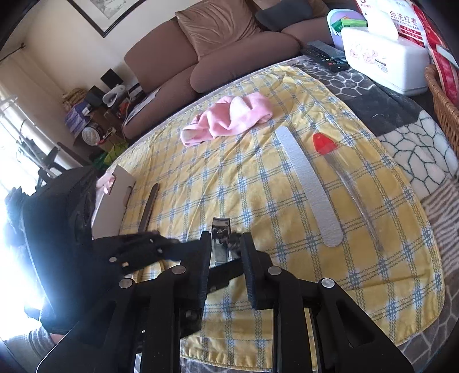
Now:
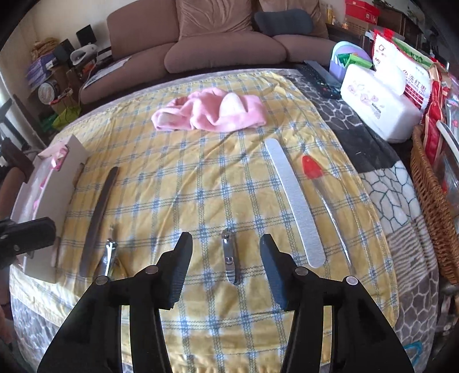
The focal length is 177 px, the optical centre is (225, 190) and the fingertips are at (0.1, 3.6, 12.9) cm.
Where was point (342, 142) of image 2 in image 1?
[355, 110]
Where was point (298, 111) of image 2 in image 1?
[305, 94]
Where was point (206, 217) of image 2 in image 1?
[225, 210]
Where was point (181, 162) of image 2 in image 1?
[206, 168]
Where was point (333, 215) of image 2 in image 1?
[350, 187]
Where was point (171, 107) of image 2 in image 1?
[192, 124]
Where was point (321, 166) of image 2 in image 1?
[333, 139]
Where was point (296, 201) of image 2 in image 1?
[307, 179]
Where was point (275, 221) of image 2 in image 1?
[287, 203]
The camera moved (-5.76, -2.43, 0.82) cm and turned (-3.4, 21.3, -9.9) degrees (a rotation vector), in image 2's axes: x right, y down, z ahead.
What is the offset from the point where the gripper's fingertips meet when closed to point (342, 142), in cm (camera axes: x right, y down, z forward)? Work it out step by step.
Same point in image 1: (355, 110)
Lens distortion: too large to triangulate
Depth by eye ≈ 22.5 cm
Right of the camera ≈ 18.3 cm
Down from the camera ≈ -7.5 cm
From the fingertips = (right, down, depth) − fingertips = (18.3, -7.5, 22.5) − (0.1, 3.6, 12.9) = (18.2, -11.1, 9.6) cm
Would the fingertips close on that exact spot? no
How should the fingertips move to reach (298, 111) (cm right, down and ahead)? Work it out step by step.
Same point in image 1: (305, 94)
Lens distortion: too large to triangulate
Depth by eye ≈ 26.3 cm
Right of the camera ≈ 12.5 cm
Down from the camera ≈ -13.5 cm
From the fingertips = (right, down, depth) − fingertips = (12.5, -13.5, 26.3) − (0.1, 3.6, 12.9) = (12.4, -17.1, 13.4) cm
Would the fingertips close on that exact spot? no
